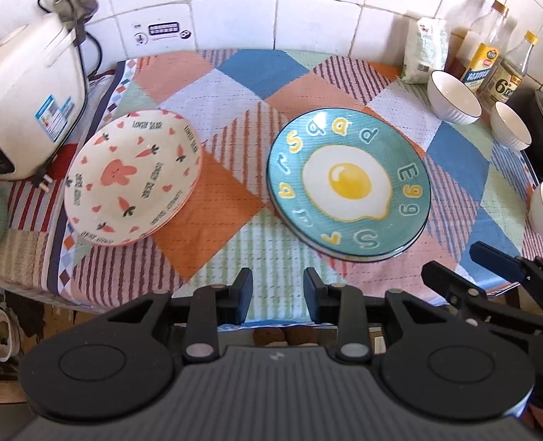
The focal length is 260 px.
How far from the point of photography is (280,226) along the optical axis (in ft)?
0.983

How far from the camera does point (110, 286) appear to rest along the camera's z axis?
0.264 metres

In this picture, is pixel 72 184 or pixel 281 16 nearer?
pixel 72 184

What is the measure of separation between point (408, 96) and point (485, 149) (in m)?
0.192

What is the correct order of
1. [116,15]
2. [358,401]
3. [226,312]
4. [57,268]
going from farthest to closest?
[116,15], [57,268], [226,312], [358,401]

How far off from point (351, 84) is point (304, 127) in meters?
0.183

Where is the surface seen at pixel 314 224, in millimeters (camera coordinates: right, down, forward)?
(45, 5, 277)

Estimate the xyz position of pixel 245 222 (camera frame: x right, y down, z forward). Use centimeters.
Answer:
(-3.0, 0.2, 30.0)

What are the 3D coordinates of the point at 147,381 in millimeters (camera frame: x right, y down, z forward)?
(-28, 37, 47)

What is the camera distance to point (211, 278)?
0.274m

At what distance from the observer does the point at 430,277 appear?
0.548ft

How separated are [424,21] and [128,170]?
56.1 cm

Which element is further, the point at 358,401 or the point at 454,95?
the point at 454,95

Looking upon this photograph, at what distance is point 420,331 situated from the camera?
0.063 metres

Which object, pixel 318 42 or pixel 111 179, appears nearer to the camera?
pixel 111 179

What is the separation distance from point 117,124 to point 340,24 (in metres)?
0.422

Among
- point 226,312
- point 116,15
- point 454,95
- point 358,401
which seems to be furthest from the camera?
point 454,95

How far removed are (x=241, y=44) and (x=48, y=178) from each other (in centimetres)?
41.9

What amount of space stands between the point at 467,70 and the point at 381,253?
0.445 m

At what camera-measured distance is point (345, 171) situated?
31.3 centimetres

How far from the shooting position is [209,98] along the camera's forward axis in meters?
0.378

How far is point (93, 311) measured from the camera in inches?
11.08

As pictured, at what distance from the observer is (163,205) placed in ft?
0.972
